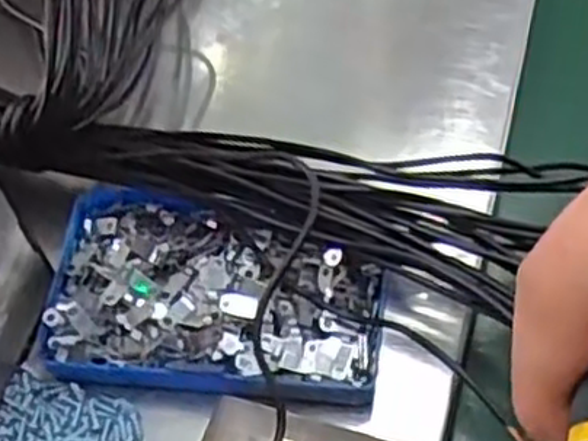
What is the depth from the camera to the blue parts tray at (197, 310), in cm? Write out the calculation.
Edge pixels: (46, 303), (380, 333)
True size across the line of sight ≈ 11.4 cm
Size in the image = √((380 − 46)² + (333 − 303)²) = 335 px
Focal length ≈ 920 px
Depth = focal length × true size ÷ size in the image = 920 × 11.4 ÷ 335 = 31.3 cm
